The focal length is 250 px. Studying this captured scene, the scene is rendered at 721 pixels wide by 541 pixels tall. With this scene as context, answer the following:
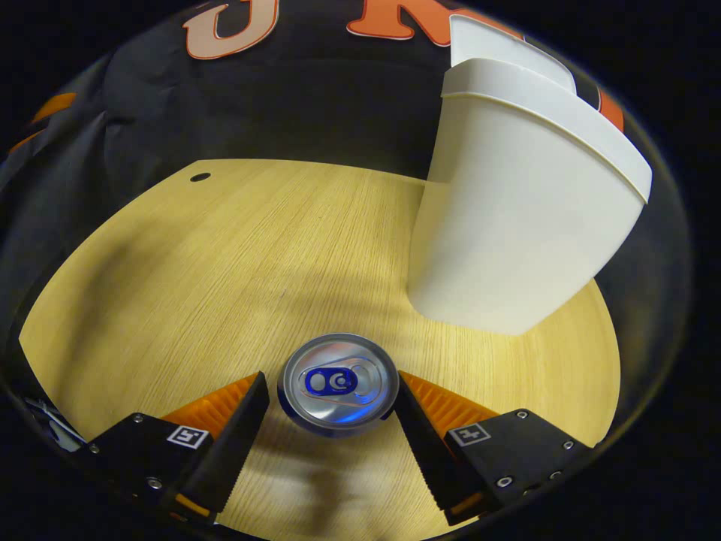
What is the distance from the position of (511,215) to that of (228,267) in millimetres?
292

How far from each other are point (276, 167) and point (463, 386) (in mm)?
555

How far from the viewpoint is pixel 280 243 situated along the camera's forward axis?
0.989 ft

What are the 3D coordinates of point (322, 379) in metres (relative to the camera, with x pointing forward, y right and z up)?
(0.102, -0.016, -0.059)

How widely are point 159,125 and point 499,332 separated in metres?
0.78

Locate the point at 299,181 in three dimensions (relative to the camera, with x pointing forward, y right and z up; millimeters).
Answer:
(433, -115, 200)

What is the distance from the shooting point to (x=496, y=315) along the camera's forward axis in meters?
0.22

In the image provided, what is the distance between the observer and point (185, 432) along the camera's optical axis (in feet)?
0.17

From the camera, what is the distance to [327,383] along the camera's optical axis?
10.2cm

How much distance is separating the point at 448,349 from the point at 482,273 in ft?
0.32

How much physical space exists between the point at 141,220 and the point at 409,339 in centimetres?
49.3

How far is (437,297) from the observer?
0.753 feet

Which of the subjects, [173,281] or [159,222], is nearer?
[173,281]

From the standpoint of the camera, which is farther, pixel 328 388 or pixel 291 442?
pixel 291 442

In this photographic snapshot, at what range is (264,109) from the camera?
0.36 meters

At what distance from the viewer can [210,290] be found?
0.754ft

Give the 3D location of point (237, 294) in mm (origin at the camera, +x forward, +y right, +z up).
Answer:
(233, -131, -30)

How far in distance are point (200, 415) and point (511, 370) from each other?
0.943 ft

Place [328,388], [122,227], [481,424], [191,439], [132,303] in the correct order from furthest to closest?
[122,227]
[132,303]
[328,388]
[481,424]
[191,439]

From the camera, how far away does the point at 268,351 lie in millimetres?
196

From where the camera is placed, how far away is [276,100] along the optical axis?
1.131ft

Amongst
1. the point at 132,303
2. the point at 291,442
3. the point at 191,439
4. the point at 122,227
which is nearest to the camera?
the point at 191,439

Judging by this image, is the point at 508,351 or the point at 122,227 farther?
the point at 122,227
